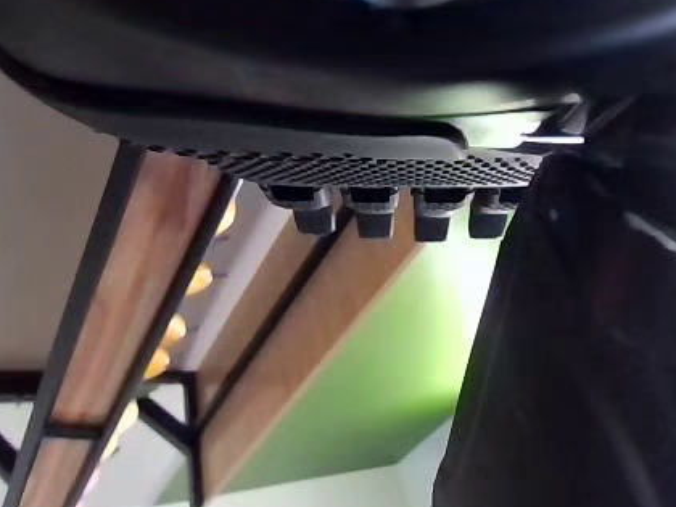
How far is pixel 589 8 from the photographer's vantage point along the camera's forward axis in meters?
0.039

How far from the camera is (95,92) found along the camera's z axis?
5.8 centimetres

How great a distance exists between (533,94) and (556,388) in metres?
0.033

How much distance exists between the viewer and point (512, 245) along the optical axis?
0.064 meters

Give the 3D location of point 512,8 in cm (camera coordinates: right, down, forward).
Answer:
(1.5, -2.1, 4.1)

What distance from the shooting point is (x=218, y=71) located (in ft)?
0.171

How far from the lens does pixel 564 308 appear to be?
0.174 ft

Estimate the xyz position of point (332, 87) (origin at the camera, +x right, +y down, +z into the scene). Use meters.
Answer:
(0.000, -0.017, 0.051)

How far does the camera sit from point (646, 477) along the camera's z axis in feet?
0.148

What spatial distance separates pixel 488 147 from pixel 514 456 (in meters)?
0.042

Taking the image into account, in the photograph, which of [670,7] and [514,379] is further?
[514,379]

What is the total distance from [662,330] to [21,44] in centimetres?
7.0

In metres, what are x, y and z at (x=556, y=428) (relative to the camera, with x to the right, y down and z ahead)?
(0.025, 0.021, 0.053)

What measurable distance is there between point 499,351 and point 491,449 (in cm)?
1.4

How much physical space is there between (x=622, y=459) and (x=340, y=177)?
0.068 m

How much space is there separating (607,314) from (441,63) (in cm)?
3.1

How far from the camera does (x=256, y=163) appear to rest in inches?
3.29

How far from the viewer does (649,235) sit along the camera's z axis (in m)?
0.045

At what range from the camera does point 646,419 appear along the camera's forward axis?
0.045m
